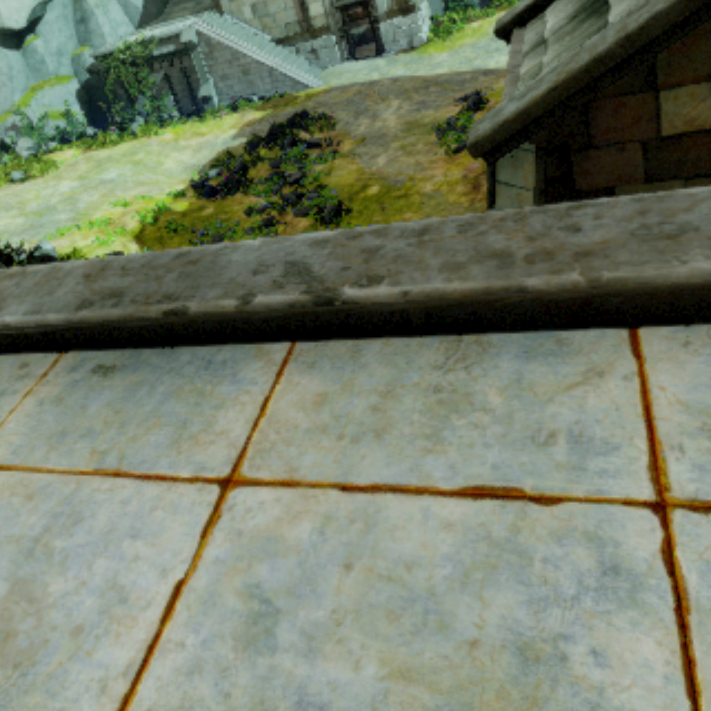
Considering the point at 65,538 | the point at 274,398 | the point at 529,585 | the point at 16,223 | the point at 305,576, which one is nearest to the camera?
the point at 529,585

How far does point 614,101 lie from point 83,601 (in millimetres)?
6014

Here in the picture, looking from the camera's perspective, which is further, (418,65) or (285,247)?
(418,65)

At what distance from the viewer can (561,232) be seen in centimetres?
291

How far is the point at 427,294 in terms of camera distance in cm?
277

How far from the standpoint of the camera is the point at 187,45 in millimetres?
28418

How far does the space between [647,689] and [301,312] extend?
1678 millimetres

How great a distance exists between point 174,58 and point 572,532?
104 ft

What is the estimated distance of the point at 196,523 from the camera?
2.39 m

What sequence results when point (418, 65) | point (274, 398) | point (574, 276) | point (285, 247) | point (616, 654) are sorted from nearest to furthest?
point (616, 654), point (574, 276), point (274, 398), point (285, 247), point (418, 65)

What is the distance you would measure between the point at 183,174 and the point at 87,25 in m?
13.2

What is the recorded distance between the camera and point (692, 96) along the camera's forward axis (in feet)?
20.7

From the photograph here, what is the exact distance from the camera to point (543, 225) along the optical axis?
2.98 m

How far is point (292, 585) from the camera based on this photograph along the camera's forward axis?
7.01 ft

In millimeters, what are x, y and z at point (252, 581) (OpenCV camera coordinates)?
(-319, 647, 2173)

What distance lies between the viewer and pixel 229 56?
2872 cm

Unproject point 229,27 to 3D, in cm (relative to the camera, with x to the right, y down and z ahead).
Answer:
(-561, -1477, 2984)

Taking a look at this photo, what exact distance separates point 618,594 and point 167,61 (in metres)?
32.1

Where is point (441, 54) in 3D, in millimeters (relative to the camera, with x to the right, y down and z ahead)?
(3363, -12191, 28176)

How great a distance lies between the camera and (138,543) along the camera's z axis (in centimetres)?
237

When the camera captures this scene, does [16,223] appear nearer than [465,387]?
No

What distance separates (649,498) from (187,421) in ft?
5.27
